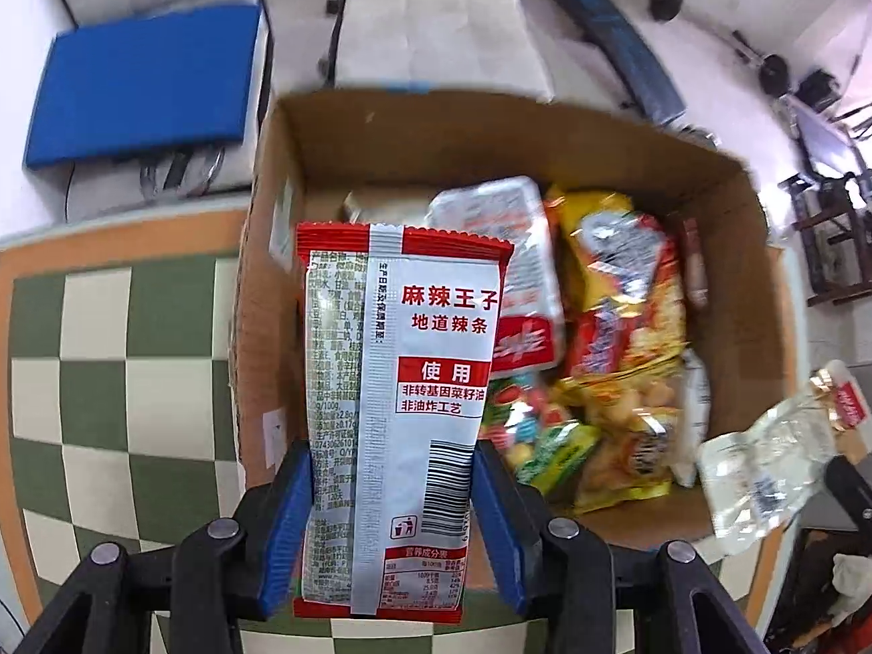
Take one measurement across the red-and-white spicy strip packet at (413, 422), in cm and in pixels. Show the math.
True size ≈ 4.5 cm
Opposite edges: (307, 420), (480, 424)
Size in the image = √((480 - 307)² + (424 - 420)²) = 173 px
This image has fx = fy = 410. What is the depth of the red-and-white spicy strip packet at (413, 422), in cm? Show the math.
Distance from the camera = focal length · true size / size in the image = 410 · 4.5 / 173 = 10.7 cm
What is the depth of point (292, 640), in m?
0.25
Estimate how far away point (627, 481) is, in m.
0.22
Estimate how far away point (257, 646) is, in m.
0.24
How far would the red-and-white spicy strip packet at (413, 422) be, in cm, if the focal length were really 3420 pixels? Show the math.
Distance from the camera = focal length · true size / size in the image = 3420 · 4.5 / 173 = 89.0 cm
